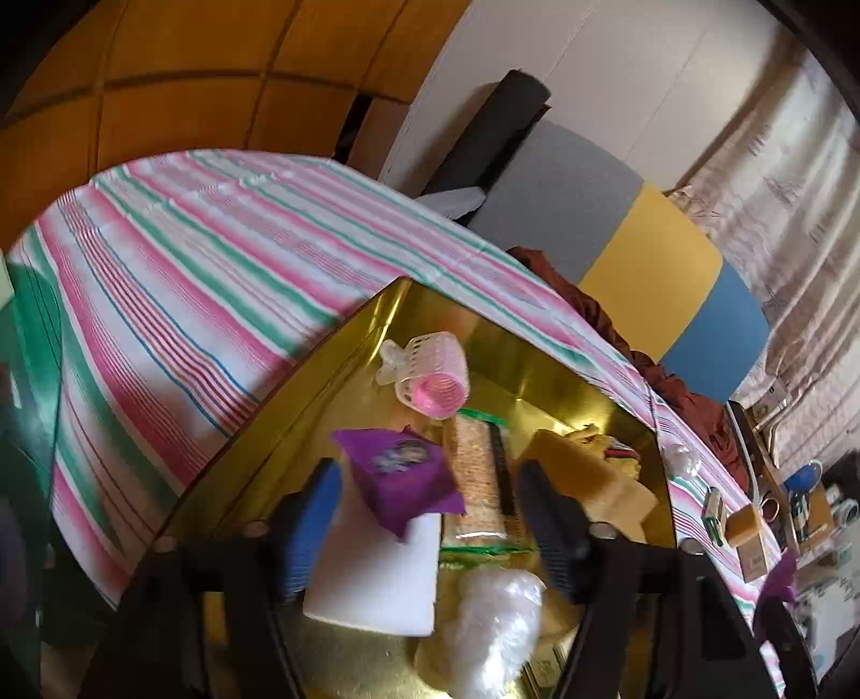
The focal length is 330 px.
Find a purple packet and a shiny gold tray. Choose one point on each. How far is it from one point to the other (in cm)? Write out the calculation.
Purple packet: pixel (401, 474), depth ≈ 12.9 cm
Shiny gold tray: pixel (517, 384), depth ≈ 27.8 cm
Difference in the image plane ≈ 9.4 cm
Depth difference = 27.8 - 12.9 = 14.9 cm
Straight-line distance = √(difference in the image plane² + depth difference²) = √(9.4² + 14.9²) = 17.6 cm
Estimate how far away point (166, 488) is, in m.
0.121
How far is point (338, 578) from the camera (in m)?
0.116
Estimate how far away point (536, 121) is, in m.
0.804
